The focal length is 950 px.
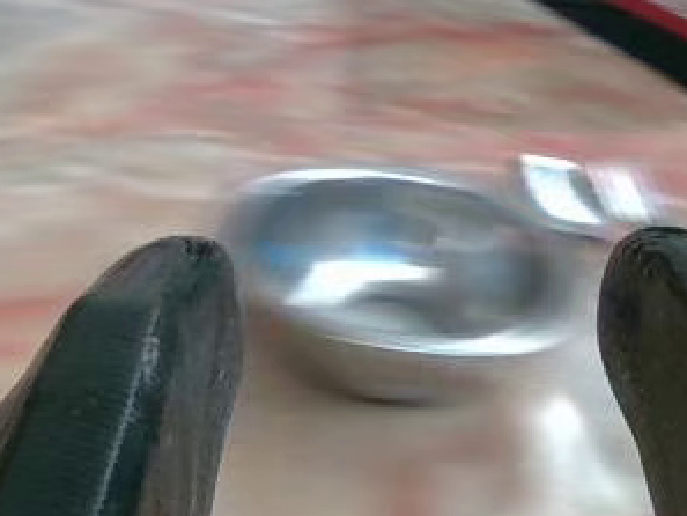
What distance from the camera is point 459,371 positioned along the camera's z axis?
0.300 meters

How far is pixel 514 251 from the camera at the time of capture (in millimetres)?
345

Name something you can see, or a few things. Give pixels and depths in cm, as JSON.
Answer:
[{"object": "bowl", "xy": [403, 281], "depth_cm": 35.4}]

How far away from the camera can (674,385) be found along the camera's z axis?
3.38 inches

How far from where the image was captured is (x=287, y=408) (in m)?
0.304

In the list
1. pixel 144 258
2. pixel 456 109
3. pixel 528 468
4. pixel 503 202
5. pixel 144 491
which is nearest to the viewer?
pixel 144 491

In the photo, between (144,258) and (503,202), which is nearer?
(144,258)

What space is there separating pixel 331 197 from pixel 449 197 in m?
0.046

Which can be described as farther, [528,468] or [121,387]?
[528,468]

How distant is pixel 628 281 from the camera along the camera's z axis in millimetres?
98

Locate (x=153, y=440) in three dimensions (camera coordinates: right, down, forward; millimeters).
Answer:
(-13, 12, 65)

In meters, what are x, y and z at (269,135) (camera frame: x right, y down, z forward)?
(-0.041, -0.069, 0.524)

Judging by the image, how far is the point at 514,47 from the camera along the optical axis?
816 mm

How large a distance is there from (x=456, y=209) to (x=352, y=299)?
0.052 metres

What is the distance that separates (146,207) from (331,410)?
0.163m

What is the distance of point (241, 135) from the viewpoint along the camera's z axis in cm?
51.9

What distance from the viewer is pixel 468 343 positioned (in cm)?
29.5

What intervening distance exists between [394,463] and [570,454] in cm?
5.9
